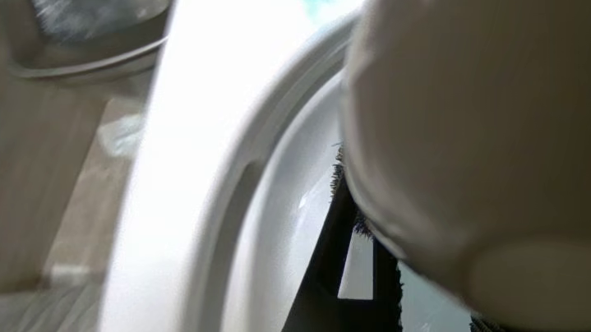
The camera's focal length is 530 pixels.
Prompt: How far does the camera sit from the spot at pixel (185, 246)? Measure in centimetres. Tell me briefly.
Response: About 26.9 centimetres.

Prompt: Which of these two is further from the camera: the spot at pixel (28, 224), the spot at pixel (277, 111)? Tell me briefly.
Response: I think the spot at pixel (28, 224).

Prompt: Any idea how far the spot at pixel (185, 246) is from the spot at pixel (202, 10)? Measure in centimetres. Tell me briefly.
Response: About 11.5 centimetres.

